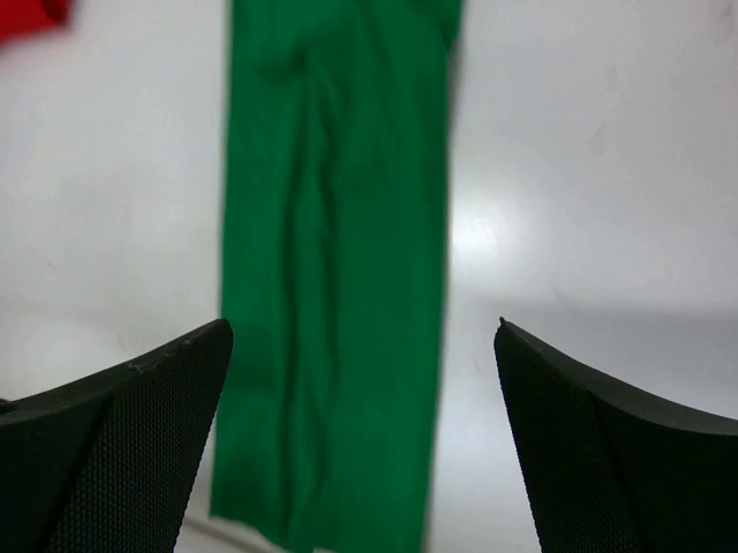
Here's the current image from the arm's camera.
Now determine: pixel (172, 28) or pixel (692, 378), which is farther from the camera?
pixel (172, 28)
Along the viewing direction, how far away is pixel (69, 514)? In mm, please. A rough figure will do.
74 mm
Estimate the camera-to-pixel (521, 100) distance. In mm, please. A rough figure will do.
281 mm
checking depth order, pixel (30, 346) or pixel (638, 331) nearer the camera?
pixel (638, 331)
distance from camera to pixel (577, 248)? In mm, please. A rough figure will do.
273 mm
